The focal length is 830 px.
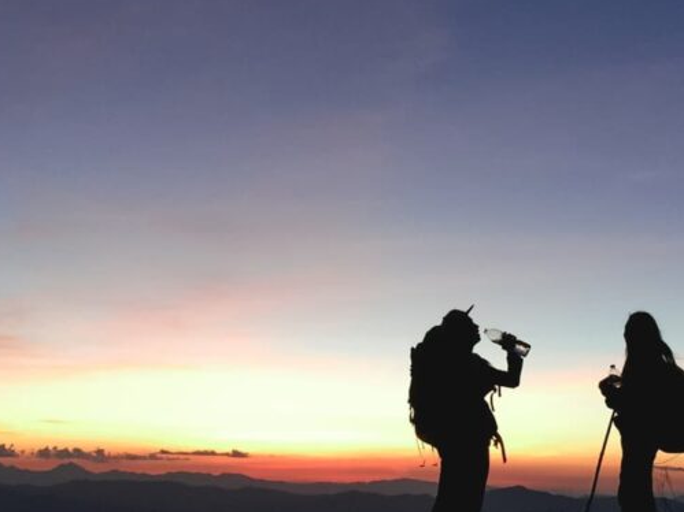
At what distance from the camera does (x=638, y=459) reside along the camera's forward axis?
792cm

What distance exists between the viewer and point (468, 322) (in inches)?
341

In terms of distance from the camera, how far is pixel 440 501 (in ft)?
26.5

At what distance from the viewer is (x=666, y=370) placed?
802 centimetres

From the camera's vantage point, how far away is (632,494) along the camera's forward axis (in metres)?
7.75

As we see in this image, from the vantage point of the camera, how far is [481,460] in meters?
8.19

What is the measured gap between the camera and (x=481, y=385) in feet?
27.7

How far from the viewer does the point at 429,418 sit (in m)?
8.36

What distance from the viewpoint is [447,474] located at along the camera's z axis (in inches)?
321

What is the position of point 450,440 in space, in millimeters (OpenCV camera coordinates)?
(1107, 1879, 8256)
